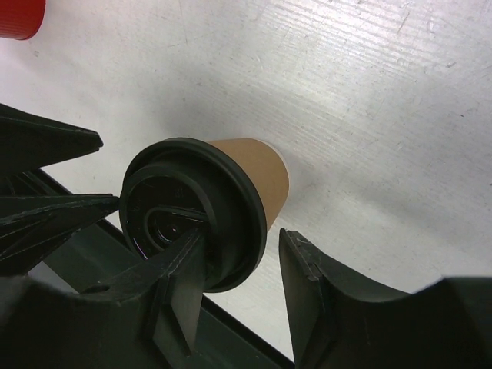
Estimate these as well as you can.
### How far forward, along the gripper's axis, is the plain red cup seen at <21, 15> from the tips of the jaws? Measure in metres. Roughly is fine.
0.22 m more.

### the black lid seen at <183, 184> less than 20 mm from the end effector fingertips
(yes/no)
No.

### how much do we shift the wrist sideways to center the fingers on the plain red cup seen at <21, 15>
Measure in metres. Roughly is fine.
Should be 0.21 m to the left.

